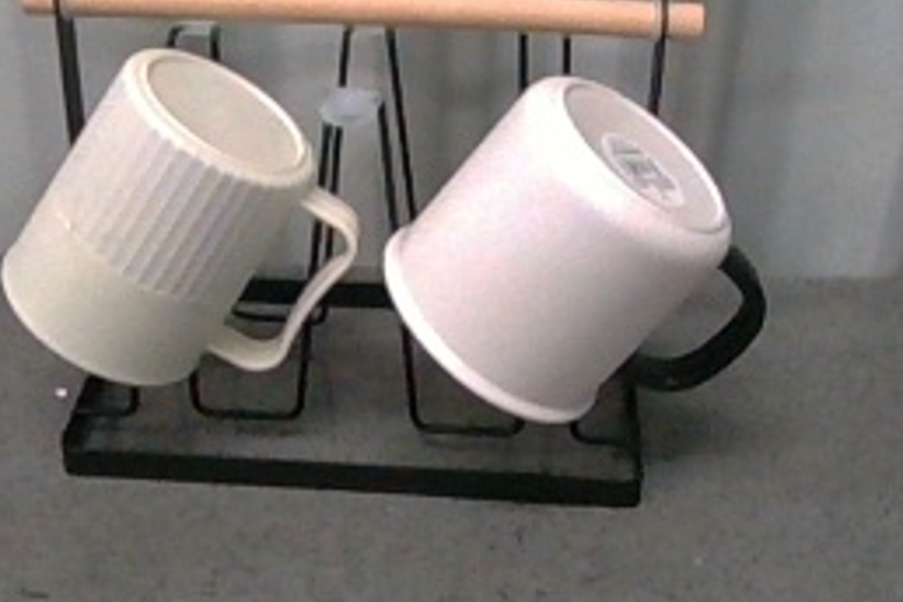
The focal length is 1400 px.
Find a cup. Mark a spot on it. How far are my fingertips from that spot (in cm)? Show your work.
Where the fingertips would meet: at (482, 571), depth ≈ 10.0 cm
Cup: at (187, 169), depth ≈ 45.7 cm
Ahead = object depth - fingertip depth = 45.7 - 10.0 = 35.7 cm
Right of the fingertips ≈ -6.9 cm
Down from the fingertips ≈ -5.1 cm
Straight-line distance = √(ahead² + right² + down²) = √(35.7² + (-6.9)² + (-5.1)²) = 36.7 cm
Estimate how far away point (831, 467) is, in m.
0.558
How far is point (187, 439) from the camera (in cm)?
56.3
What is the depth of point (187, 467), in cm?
54.5
